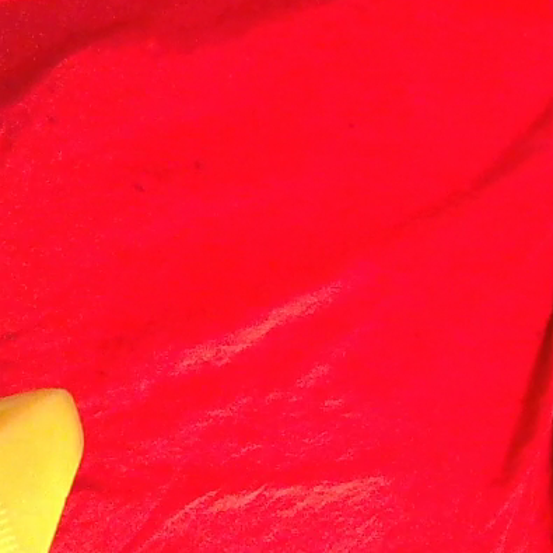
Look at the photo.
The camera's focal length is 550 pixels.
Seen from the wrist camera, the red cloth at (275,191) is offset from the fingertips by 34 mm left.
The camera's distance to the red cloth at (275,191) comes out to 236 mm.
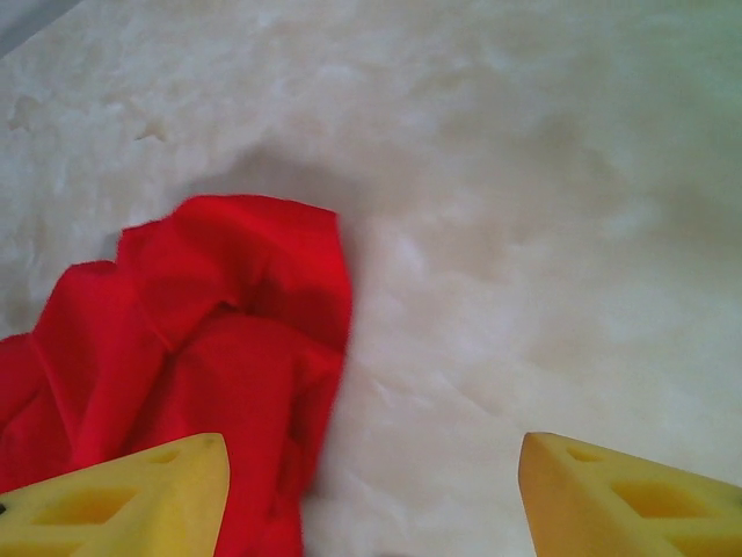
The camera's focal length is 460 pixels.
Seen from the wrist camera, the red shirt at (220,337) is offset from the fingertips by 62 mm left.
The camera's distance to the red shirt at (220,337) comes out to 187 mm.
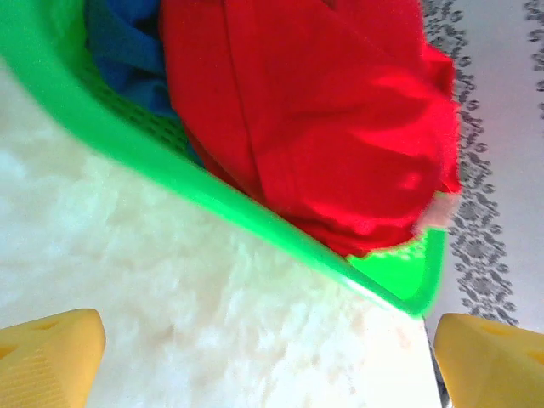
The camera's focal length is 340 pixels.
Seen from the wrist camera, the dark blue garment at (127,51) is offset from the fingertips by 78 mm left.
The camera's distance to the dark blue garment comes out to 182 mm.
